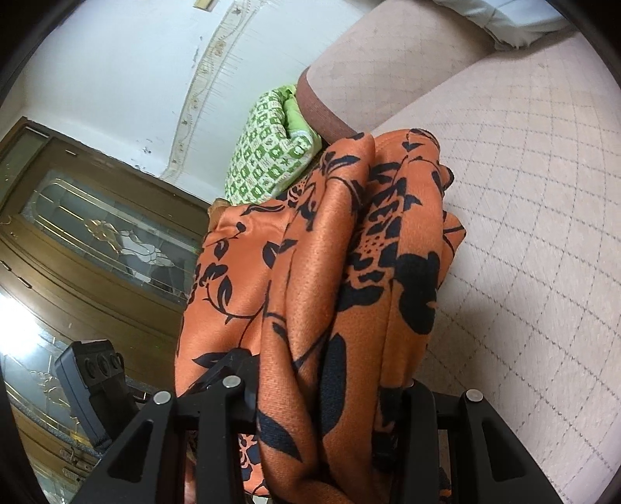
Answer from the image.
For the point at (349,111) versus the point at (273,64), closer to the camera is the point at (349,111).
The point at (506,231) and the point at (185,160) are 1400 mm apart.
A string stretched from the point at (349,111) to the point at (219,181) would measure 954 mm.
